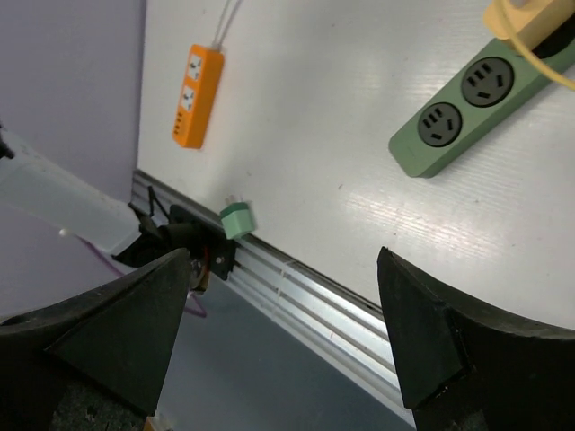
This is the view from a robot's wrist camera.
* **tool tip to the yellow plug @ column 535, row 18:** 206 millimetres.
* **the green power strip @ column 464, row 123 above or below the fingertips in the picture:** Above.
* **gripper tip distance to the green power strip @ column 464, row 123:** 210 millimetres.
